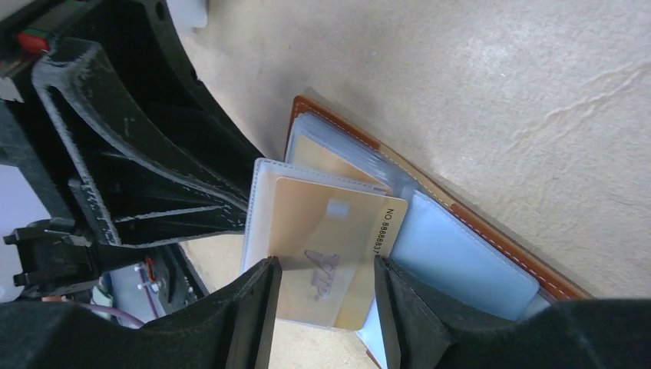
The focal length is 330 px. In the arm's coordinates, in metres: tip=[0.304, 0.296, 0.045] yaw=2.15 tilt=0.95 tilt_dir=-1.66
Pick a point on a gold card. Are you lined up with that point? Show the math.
Gold card: at (335, 224)
Where the gripper would land if it went straight down: (327, 248)
Gap right in the picture ≈ 0.005 m
Gap up in the picture ≈ 0.013 m
Picture right, in the arm's axes = (cos(yaw), sin(yaw)) = (cos(2.15), sin(2.15)) = (-0.547, 0.837)
Picture up, in the arm's axes = (-sin(yaw), cos(yaw)) = (-0.837, -0.547)
Move = gap right * picture right + gap up * picture up = 0.005 * (-0.547, 0.837) + 0.013 * (-0.837, -0.547) = (-0.014, -0.003) m
Goal = tip + move = (0.304, 0.296) + (-0.014, -0.003) = (0.290, 0.293) m
Distance to move = sqrt((-0.014)^2 + (-0.003)^2) = 0.014 m
Lined up (within 0.02 m)? 0.014 < 0.02, so yes
